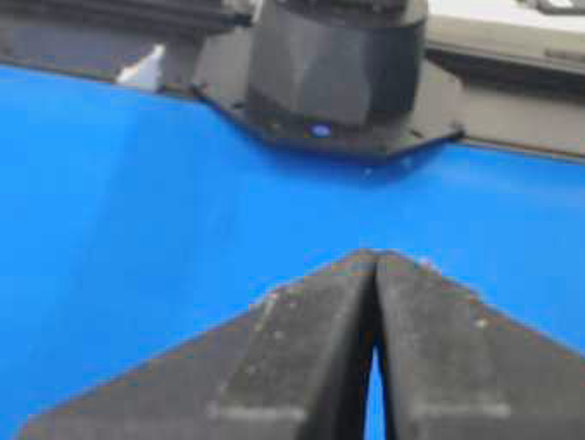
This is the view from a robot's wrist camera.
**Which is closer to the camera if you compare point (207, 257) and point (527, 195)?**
point (207, 257)

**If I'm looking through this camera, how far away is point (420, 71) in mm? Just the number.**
808

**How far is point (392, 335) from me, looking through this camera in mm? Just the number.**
117

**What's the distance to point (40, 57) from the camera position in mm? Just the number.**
834

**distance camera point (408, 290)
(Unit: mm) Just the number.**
131

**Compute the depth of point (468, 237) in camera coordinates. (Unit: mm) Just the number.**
719

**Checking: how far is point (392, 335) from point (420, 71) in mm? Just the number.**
706

